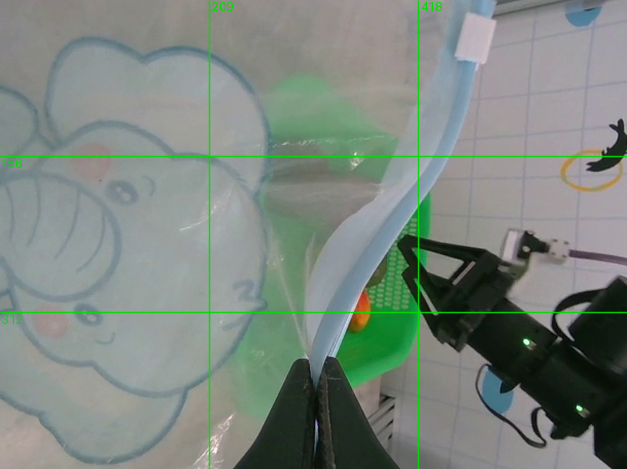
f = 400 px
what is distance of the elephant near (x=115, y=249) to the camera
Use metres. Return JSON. {"answer_m": 0.287}
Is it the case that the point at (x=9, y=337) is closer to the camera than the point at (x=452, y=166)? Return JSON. {"answer": true}
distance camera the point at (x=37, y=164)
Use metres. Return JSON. {"answer_m": 0.252}
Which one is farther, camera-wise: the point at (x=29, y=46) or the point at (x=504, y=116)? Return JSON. {"answer": "point at (x=504, y=116)"}
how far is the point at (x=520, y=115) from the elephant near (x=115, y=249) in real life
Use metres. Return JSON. {"answer_m": 0.680}
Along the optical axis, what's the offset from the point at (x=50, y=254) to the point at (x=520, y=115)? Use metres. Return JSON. {"answer_m": 0.438}
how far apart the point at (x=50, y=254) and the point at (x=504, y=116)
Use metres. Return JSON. {"answer_m": 0.714}
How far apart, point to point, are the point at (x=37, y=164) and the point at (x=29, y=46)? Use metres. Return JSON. {"answer_m": 0.069}
